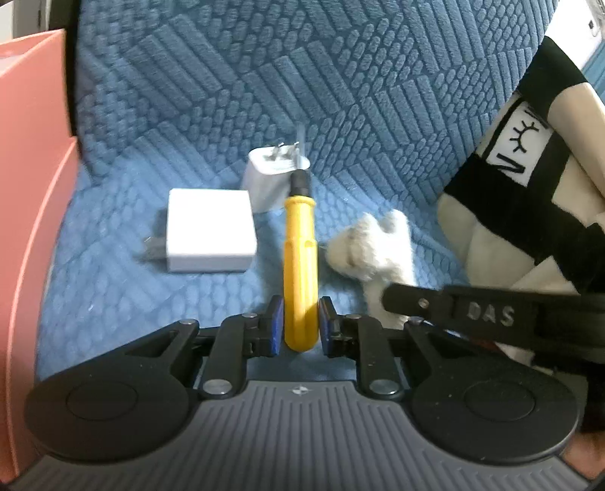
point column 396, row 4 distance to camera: 13.8 cm
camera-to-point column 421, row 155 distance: 25.4 cm
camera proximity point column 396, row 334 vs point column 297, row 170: Point column 396, row 334
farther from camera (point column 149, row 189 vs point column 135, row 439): Point column 149, row 189
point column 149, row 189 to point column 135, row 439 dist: 19.2 cm
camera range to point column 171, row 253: 15.3 cm
